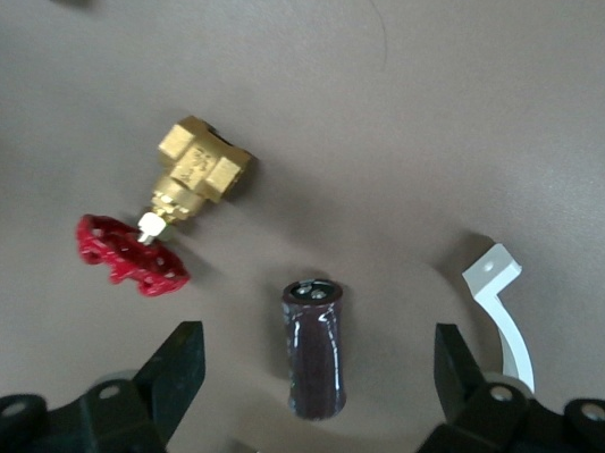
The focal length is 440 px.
1. In the photo, is the dark brown electrolytic capacitor located at column 314, row 349 further right or further left than the red handle located at column 149, row 263?
right
2. Does the dark brown electrolytic capacitor located at column 314, row 349 have a width below 60 millimetres? (yes/no)
yes
3. in the photo, does the red handle located at column 149, row 263 have to go down or up to get to the dark brown electrolytic capacitor located at column 314, row 349?
down
